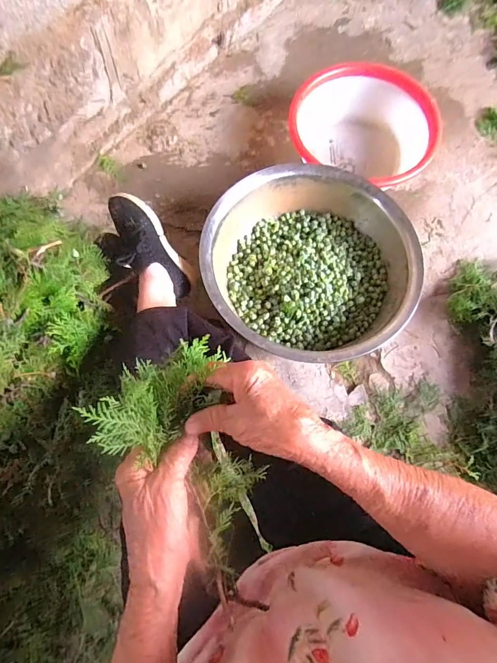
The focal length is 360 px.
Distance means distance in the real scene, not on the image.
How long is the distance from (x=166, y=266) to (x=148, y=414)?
0.463 metres

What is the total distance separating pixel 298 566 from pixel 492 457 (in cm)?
60.0

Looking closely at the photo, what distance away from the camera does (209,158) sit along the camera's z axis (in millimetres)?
986

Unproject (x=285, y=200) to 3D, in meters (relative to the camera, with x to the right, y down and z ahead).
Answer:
(0.094, -0.330, 0.918)

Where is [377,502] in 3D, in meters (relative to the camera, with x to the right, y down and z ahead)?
(0.101, 0.134, 0.281)

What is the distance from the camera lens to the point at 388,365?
83.1 centimetres

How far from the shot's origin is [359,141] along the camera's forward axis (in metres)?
0.998

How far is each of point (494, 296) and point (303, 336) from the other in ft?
1.469

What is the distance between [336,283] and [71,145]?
29.40 inches

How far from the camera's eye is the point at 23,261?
1.995 feet

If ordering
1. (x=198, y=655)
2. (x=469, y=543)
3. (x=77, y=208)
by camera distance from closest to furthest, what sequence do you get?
(x=469, y=543) → (x=198, y=655) → (x=77, y=208)

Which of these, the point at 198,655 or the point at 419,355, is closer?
the point at 198,655

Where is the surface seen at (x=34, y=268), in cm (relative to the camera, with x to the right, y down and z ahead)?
(-36.9, -10.8, 62.6)

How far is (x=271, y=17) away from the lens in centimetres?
112.0

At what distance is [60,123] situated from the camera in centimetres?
83.2

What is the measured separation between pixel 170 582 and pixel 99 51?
1024mm

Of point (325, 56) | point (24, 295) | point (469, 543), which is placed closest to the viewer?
point (469, 543)

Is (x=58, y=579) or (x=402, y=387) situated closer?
(x=58, y=579)

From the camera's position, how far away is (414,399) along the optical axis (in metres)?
0.798

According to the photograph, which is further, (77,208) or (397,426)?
(77,208)

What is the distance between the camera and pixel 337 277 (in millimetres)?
810

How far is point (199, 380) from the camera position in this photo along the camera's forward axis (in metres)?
0.306

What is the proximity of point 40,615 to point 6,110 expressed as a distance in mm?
967
